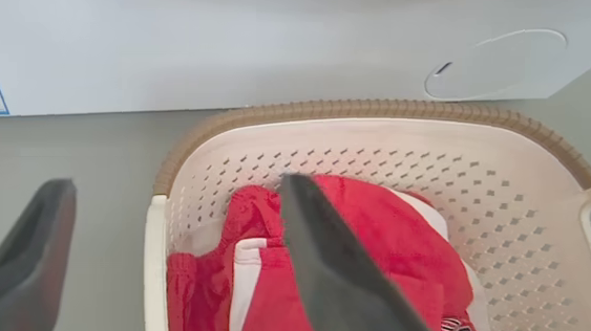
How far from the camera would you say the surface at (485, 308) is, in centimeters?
43.5 centimeters
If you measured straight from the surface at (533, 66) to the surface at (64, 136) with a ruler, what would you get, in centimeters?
40.6 centimeters
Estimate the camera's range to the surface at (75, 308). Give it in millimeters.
398 millimeters
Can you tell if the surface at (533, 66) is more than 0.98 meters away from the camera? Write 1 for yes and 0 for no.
0
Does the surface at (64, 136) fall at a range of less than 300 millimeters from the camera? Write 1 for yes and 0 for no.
0
